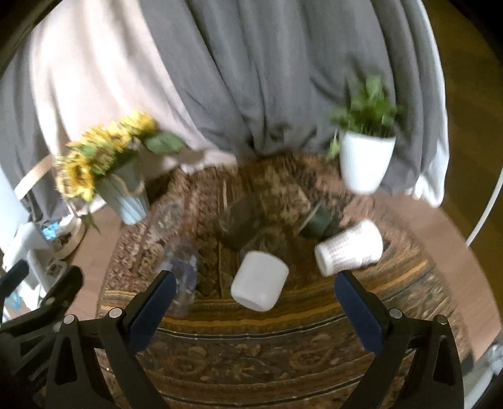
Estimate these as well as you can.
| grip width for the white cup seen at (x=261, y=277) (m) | 0.065 |
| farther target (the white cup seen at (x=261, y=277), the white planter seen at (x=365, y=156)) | white planter |
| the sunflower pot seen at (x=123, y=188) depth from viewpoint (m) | 0.382 |
